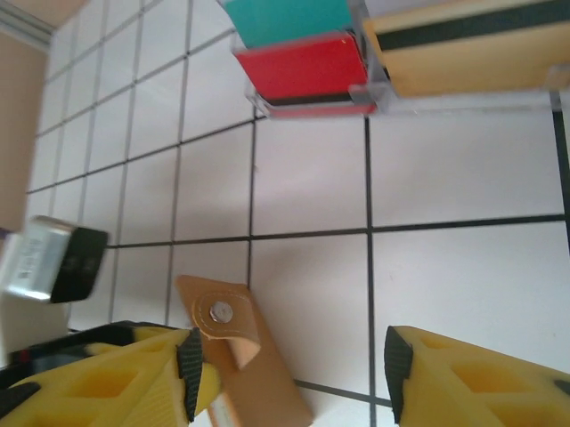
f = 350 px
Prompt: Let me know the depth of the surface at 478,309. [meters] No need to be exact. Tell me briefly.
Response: Close to 0.18 m.

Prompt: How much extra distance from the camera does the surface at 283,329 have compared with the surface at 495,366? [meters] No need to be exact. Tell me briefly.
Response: 0.18 m behind.

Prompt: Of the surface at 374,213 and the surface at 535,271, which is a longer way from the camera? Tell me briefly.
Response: Farther: the surface at 374,213

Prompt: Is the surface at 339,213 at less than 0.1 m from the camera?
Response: No

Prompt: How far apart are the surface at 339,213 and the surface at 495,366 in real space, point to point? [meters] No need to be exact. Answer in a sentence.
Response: I'd say 0.17 m.

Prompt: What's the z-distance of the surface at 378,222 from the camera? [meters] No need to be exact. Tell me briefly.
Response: 0.22 m.

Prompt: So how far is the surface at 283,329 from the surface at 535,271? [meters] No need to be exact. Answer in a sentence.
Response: The distance is about 0.16 m.

